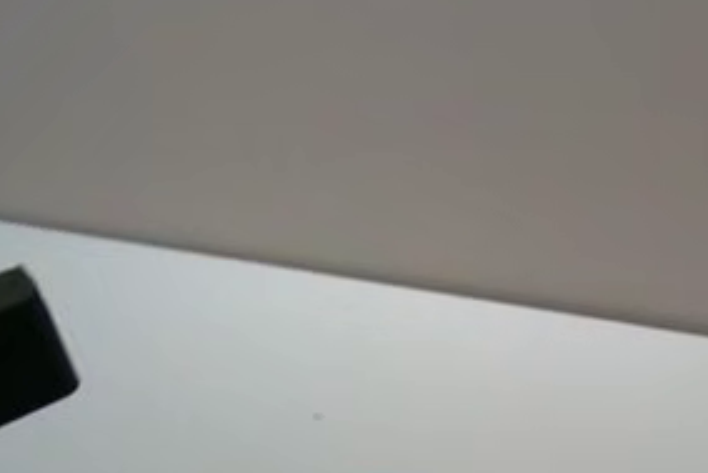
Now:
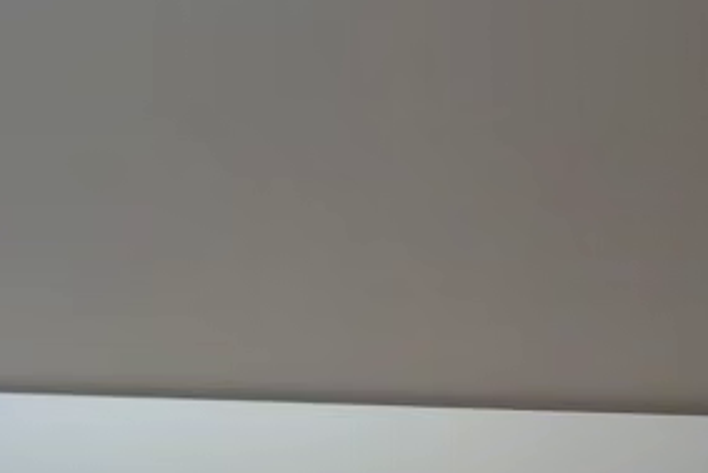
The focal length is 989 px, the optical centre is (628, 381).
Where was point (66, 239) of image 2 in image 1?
[470, 140]
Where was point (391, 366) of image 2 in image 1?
out of view
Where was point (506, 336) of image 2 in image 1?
out of view
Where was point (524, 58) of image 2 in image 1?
out of view
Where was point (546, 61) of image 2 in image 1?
out of view
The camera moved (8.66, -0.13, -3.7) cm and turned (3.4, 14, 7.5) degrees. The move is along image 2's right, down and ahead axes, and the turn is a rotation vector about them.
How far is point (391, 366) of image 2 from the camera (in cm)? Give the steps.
Match in image 1: out of view, so can't triangulate
Depth by eye ≈ 59.3 cm
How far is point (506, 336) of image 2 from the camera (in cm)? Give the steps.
Match in image 1: out of view, so can't triangulate
Depth by eye ≈ 57.5 cm
